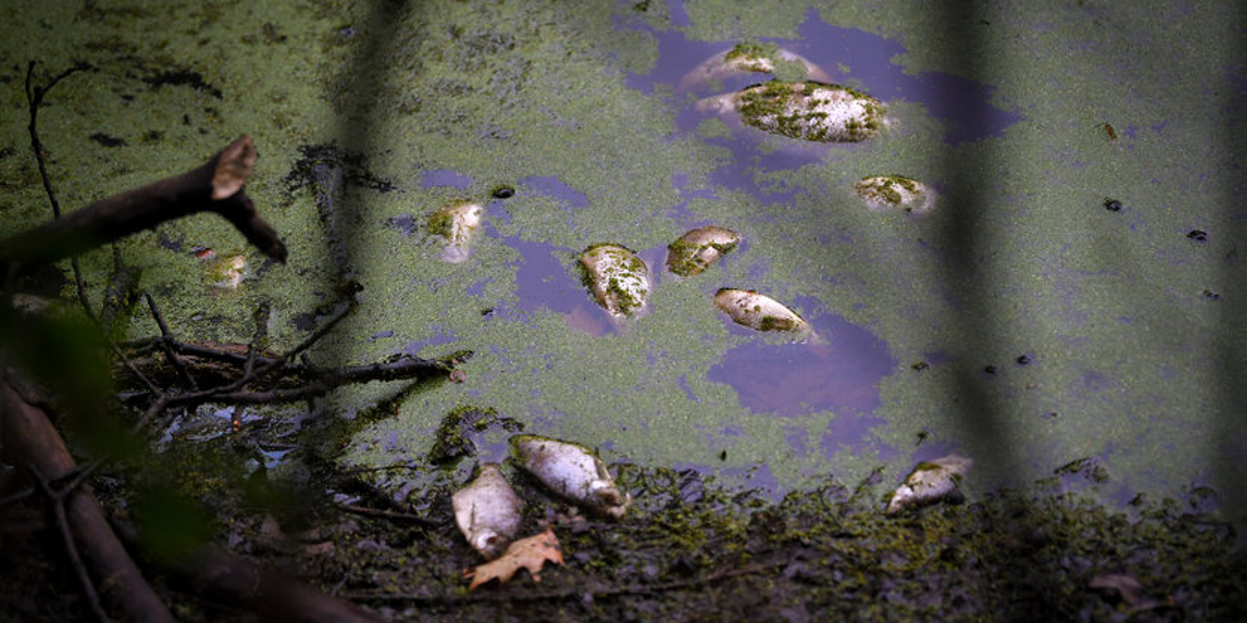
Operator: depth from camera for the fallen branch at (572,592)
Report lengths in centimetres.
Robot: 164.8
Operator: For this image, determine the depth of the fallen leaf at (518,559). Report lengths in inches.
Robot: 66.3
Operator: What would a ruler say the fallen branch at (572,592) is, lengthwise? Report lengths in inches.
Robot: 21.5
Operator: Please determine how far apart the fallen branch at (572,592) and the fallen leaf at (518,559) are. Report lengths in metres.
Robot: 0.085
